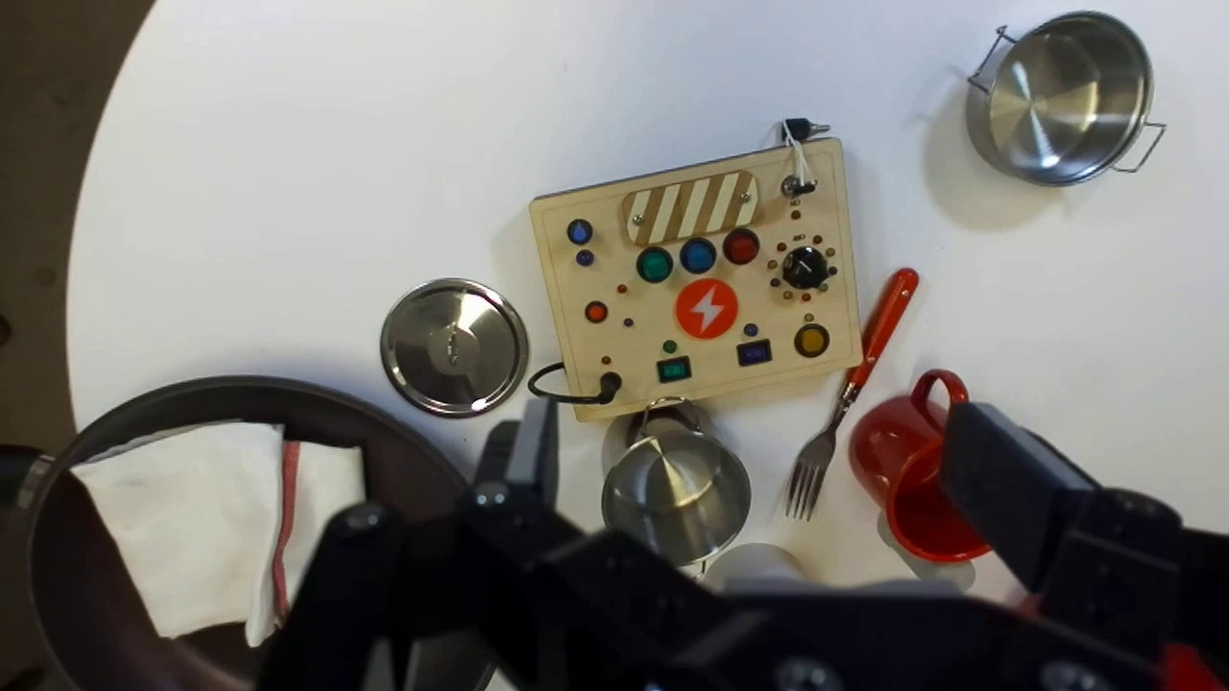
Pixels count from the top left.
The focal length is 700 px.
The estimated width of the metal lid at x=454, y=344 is 10.0 cm.
